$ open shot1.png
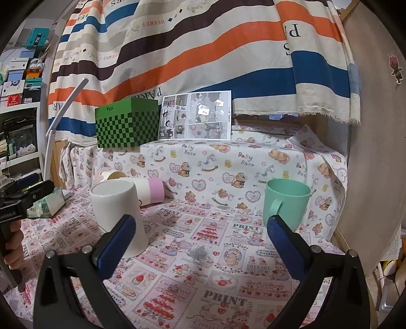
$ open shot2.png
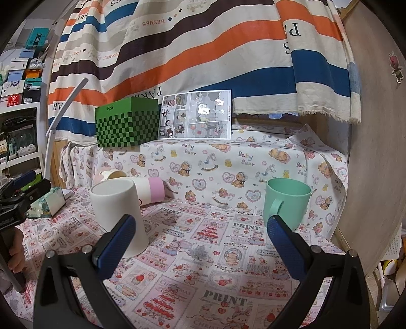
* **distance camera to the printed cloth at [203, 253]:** 22 centimeters.
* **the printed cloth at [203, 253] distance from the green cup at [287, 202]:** 16 centimeters.
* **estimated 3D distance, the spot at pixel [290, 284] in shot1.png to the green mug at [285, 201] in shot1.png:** 13 centimeters.
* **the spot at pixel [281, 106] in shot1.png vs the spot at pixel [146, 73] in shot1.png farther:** The spot at pixel [146, 73] in shot1.png.
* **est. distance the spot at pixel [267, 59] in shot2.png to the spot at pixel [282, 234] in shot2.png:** 36 centimeters.
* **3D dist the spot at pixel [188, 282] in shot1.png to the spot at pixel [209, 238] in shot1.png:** 10 centimeters.
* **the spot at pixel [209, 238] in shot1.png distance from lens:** 26 centimeters.
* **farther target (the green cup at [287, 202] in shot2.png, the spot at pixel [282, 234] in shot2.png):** The green cup at [287, 202] in shot2.png.
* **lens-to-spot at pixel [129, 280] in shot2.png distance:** 16 centimeters.
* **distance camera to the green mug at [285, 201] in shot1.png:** 22 centimeters.
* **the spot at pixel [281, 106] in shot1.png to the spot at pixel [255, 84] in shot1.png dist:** 8 centimeters.
